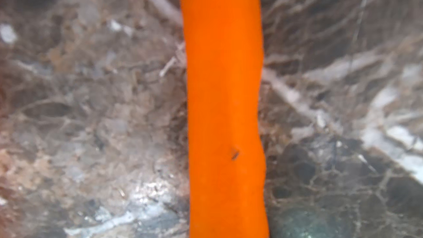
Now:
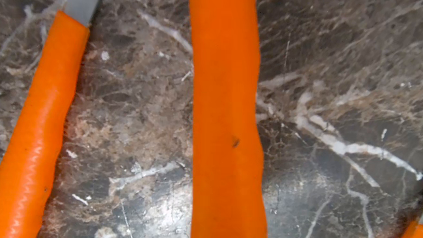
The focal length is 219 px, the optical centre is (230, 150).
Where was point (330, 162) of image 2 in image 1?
[408, 194]
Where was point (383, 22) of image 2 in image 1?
out of view
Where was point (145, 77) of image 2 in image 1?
[91, 71]
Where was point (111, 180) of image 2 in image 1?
[68, 231]
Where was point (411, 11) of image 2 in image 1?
out of view
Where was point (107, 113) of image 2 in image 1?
[38, 138]
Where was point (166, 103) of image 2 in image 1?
[138, 117]
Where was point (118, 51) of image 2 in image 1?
[30, 22]
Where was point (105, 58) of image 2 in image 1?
[9, 38]
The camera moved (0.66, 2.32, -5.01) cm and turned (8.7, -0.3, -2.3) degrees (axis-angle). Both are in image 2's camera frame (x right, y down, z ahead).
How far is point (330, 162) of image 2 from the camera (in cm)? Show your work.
Same point in image 1: (408, 194)
Lens distortion: small
Without the rotation = (408, 194) rotated by (-8.7, 0.3, 2.3) degrees = (416, 238)
Disparity in x = 416 - 330 = 86 px
Pixels from centre = 416 - 230 = 186 px
Depth = (focal length · move right - pixels from centre · move ahead) / disparity = (219 · 0.66 - 186 · (-5.01)) / 86 = (144.54 - (-931.86)) / 86 = 1076.4 / 86 = 12.5 cm
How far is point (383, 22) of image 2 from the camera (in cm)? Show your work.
Same point in image 1: out of view, so can't triangulate
Estimated depth ≈ 10.5 cm
